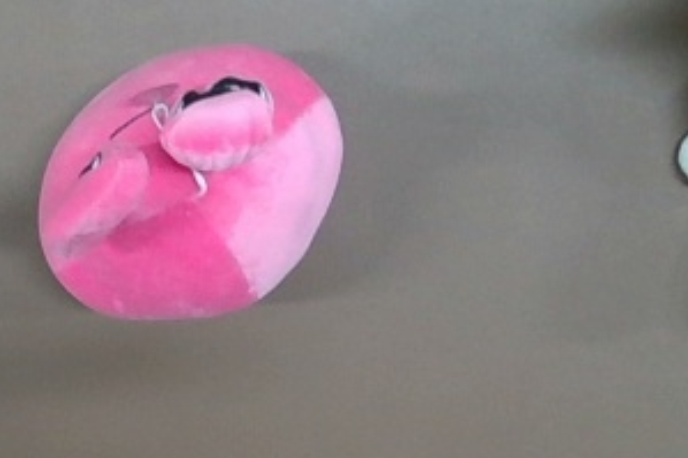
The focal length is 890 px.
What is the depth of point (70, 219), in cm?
40.2
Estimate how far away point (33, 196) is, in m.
0.60
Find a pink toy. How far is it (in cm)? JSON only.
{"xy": [189, 182], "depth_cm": 43.6}
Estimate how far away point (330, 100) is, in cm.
57.8
